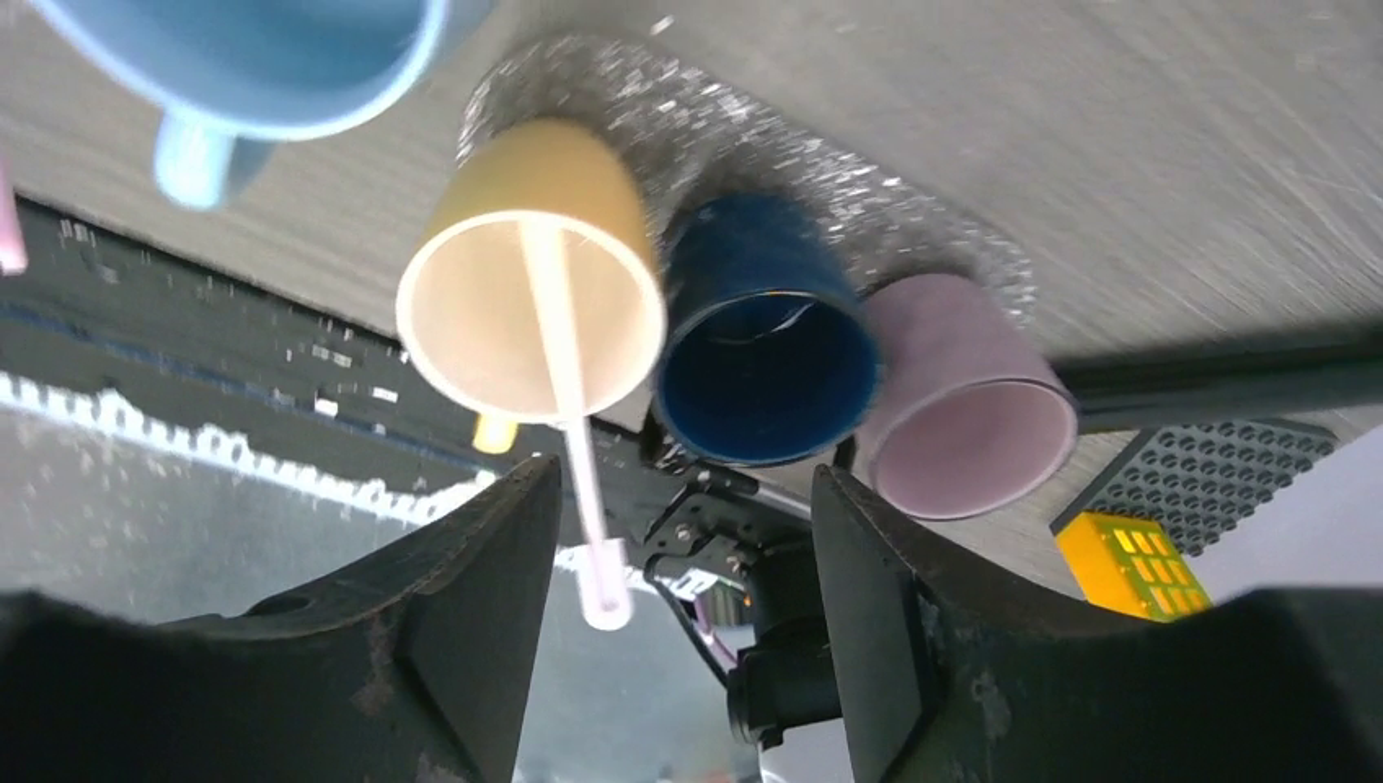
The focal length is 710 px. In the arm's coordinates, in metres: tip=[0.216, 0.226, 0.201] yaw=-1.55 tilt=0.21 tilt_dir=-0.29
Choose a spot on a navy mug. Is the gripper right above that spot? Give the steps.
Navy mug: at (765, 376)
Where the gripper would land: (666, 261)
Error right in the picture ≈ 0.045 m
Error up in the picture ≈ -0.091 m
Picture right, in the arm's axes = (cos(yaw), sin(yaw)) = (cos(-1.55), sin(-1.55)) = (0.021, -1.000)
Picture up, in the arm's axes = (-sin(yaw), cos(yaw)) = (1.000, 0.021)
Move = error right × picture right + error up × picture up = 0.045 × (0.021, -1.000) + (-0.091) × (1.000, 0.021) = (-0.090, -0.047) m
Target = tip + move = (0.216, 0.226) + (-0.090, -0.047) = (0.126, 0.179) m
Distance to move = √((-0.090)² + (-0.047)²) = 0.102 m
Lined up (within 0.02 m)? 0.102 ≥ 0.02, so no
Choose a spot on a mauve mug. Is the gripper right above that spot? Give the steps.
Mauve mug: at (967, 431)
Where the gripper would land: (666, 261)
Error right in the picture ≈ 0.149 m
Error up in the picture ≈ -0.127 m
Picture right, in the arm's axes = (cos(yaw), sin(yaw)) = (cos(-1.55), sin(-1.55)) = (0.021, -1.000)
Picture up, in the arm's axes = (-sin(yaw), cos(yaw)) = (1.000, 0.021)
Move = error right × picture right + error up × picture up = 0.149 × (0.021, -1.000) + (-0.127) × (1.000, 0.021) = (-0.124, -0.152) m
Target = tip + move = (0.216, 0.226) + (-0.124, -0.152) = (0.092, 0.074) m
Distance to move = √((-0.124)² + (-0.152)²) = 0.196 m
Lined up (within 0.02 m)? 0.196 ≥ 0.02, so no
